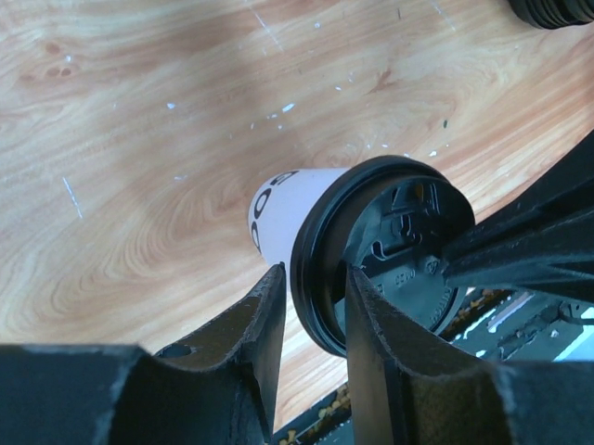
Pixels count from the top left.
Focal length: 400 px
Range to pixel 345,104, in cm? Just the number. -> 27
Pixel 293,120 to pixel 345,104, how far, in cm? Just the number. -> 4
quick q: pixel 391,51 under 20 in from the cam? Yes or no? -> yes
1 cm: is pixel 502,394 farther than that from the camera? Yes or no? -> yes
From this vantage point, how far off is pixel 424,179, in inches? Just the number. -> 6
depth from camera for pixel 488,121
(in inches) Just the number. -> 13
